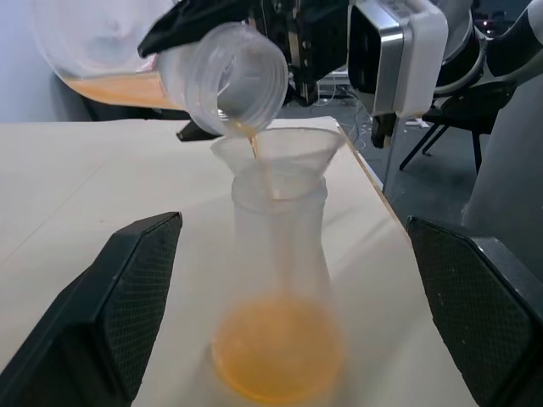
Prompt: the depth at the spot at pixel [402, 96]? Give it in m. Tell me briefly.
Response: 0.134 metres or so.

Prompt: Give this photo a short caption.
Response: Robot pouring orange liquid

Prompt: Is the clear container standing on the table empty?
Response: No, there is orange liquid in the bottom of it.

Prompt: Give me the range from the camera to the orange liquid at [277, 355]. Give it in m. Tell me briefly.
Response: Estimated at 0.202 metres.

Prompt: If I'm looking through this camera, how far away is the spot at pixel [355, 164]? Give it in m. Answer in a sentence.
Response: The depth is 0.445 metres.

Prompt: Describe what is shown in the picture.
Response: A robot gripper tips a clear cup to pour orange liquid into a clear flask-like container on a white table, while the dark fingers of another gripper frame the view.

